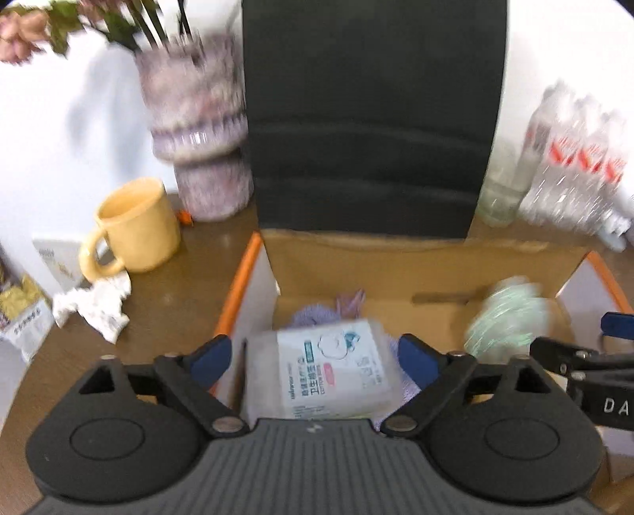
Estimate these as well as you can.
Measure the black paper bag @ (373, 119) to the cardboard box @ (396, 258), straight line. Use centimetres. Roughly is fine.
14 cm
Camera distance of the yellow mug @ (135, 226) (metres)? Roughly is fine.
0.28 m
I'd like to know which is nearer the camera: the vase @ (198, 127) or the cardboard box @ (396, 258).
The cardboard box
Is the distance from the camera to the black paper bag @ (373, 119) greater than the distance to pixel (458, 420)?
Yes
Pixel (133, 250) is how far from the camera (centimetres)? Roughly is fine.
29 cm
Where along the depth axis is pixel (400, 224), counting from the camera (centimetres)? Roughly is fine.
33 cm
